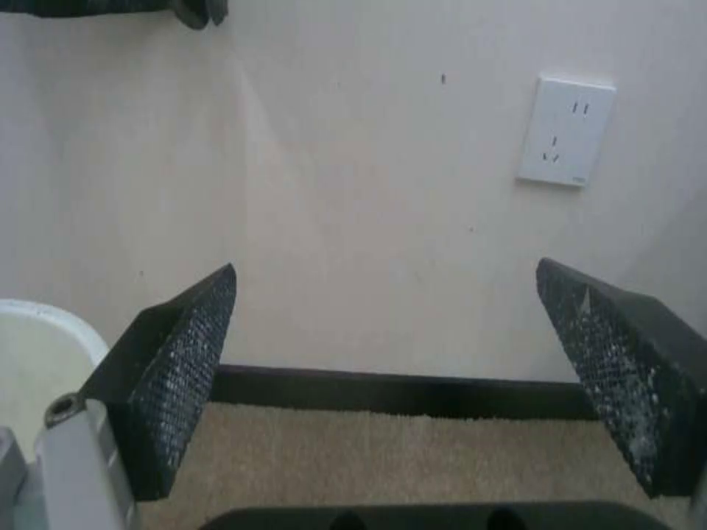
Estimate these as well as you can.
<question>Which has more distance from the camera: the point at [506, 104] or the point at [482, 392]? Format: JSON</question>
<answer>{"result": "point at [482, 392]"}</answer>
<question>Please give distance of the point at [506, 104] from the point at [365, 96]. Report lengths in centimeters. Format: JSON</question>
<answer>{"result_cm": 15.8}</answer>
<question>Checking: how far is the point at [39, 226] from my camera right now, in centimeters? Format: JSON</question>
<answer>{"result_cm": 45.4}</answer>
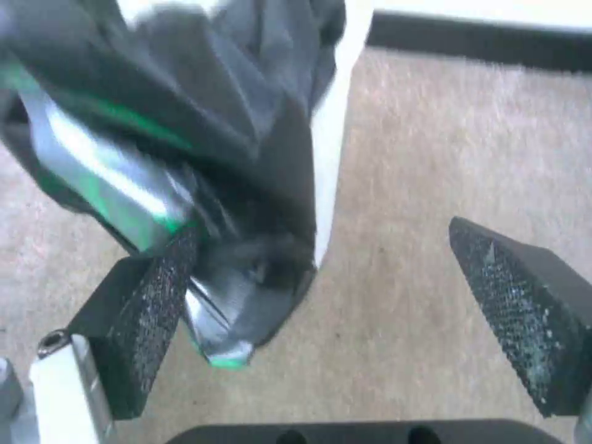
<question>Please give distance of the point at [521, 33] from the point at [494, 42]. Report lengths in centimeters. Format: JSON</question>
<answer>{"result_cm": 4.0}</answer>
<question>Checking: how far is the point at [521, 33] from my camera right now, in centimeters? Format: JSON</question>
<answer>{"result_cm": 50.8}</answer>
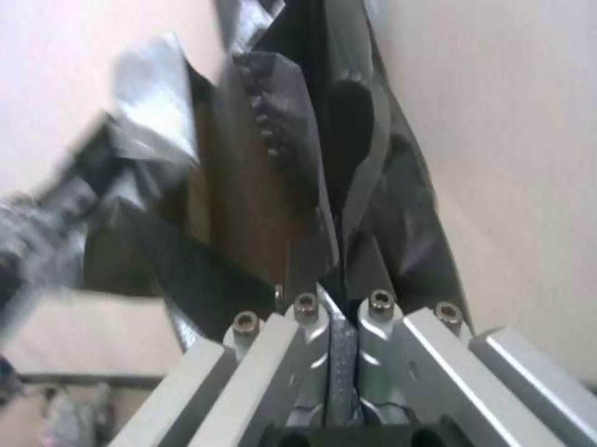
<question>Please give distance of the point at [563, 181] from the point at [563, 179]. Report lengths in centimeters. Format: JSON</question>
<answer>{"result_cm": 0.2}</answer>
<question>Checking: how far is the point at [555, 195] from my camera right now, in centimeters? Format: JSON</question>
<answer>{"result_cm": 40.3}</answer>
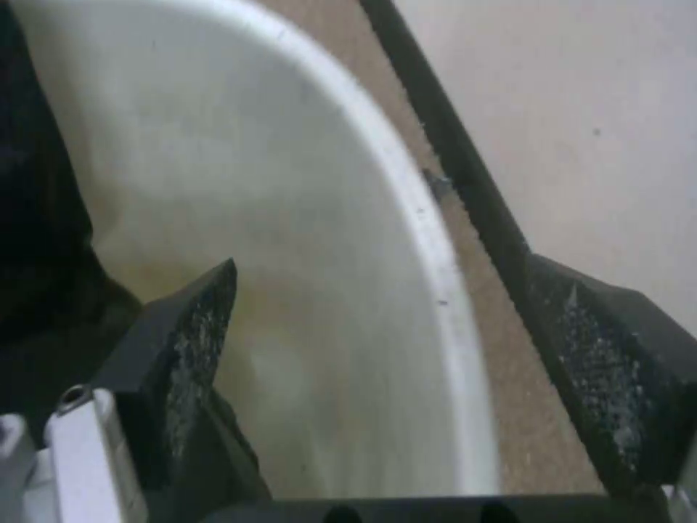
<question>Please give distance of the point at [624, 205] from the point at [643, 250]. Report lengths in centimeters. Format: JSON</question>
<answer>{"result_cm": 2.7}</answer>
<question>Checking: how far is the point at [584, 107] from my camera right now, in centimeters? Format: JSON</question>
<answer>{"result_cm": 24.8}</answer>
